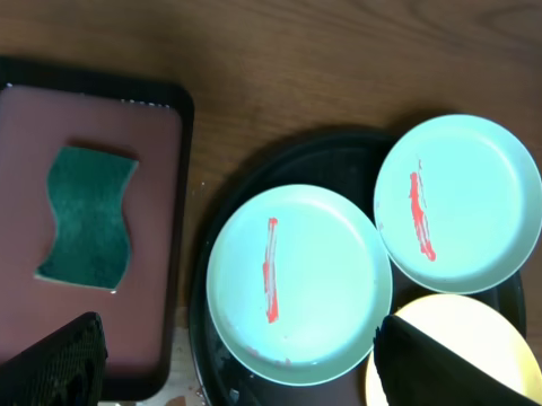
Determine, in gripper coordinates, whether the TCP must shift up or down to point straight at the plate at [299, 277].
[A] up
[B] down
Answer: [B] down
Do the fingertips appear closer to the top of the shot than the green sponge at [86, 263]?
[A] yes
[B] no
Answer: [B] no
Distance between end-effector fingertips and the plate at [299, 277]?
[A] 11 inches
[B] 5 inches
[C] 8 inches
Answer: [A] 11 inches
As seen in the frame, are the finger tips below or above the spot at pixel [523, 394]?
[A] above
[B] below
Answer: [A] above
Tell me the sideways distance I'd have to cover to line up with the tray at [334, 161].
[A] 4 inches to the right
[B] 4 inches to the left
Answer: [A] 4 inches to the right
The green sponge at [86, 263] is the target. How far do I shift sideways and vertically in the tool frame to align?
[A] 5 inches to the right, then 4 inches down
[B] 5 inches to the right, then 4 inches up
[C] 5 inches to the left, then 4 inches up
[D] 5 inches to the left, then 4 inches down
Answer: [D] 5 inches to the left, then 4 inches down
